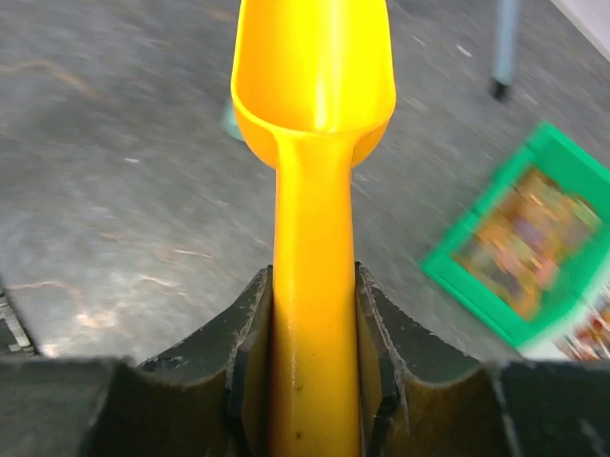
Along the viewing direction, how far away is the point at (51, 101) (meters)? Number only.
0.486

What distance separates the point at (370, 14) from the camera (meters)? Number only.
0.181

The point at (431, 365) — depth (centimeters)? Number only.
7.3

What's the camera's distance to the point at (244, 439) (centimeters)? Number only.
7.6

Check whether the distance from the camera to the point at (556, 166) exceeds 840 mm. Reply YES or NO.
NO

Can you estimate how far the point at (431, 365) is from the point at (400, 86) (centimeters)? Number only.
48.9

